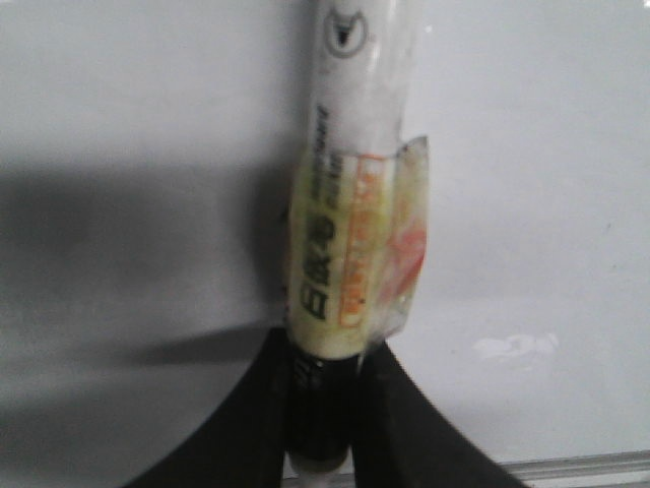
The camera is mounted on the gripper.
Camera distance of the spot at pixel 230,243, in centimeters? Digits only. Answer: 11.3
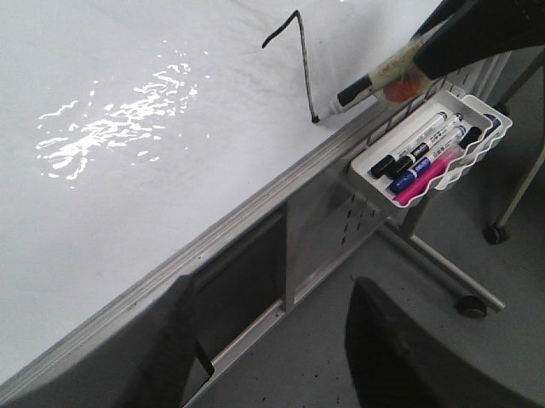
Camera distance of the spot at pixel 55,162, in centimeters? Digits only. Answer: 23.9
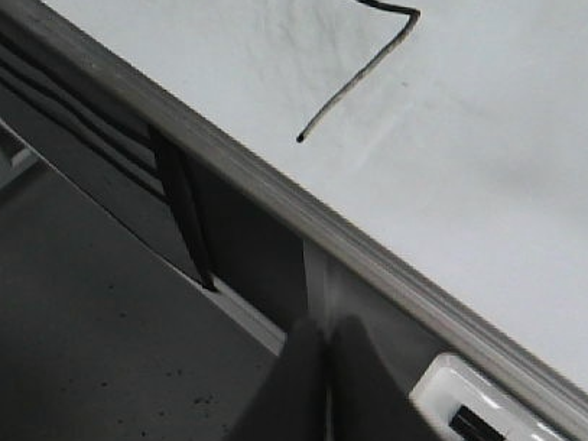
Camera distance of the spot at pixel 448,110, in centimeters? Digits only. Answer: 28.6
